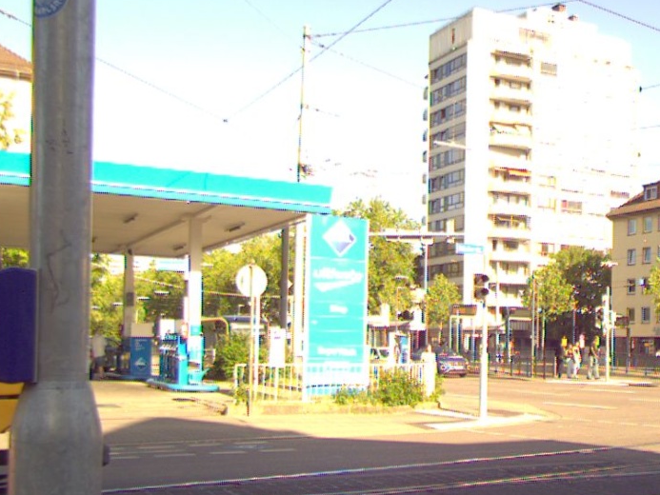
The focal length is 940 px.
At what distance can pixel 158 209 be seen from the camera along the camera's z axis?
27.3 meters

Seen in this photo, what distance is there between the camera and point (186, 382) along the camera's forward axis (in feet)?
84.1

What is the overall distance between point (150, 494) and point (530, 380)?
28176 millimetres

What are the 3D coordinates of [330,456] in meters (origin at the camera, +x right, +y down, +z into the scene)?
(0.02, 2.33, 10.76)

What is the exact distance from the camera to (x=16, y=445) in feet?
21.6

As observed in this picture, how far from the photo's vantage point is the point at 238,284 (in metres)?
18.1

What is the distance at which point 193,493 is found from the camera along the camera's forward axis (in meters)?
8.30

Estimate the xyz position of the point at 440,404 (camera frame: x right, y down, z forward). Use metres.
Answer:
(2.36, 3.23, 19.79)

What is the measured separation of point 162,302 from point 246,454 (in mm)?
17601

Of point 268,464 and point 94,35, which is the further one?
point 268,464

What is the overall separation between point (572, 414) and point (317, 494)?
11.3 meters

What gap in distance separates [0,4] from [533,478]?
8.01 metres

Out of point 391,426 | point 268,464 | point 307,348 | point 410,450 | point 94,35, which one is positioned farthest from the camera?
point 307,348

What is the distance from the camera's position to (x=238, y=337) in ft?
117

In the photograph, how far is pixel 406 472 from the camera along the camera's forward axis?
934 centimetres

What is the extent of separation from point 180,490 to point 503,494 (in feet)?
9.38

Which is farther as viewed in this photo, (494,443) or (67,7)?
(494,443)

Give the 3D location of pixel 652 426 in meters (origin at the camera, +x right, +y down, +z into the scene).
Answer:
(5.27, 2.81, 14.63)

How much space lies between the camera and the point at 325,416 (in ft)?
55.8

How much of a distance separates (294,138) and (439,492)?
26.0 metres

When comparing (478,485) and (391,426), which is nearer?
(478,485)

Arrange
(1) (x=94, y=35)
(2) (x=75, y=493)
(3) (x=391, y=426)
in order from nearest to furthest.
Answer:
1. (1) (x=94, y=35)
2. (2) (x=75, y=493)
3. (3) (x=391, y=426)

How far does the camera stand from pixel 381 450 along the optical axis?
1173cm
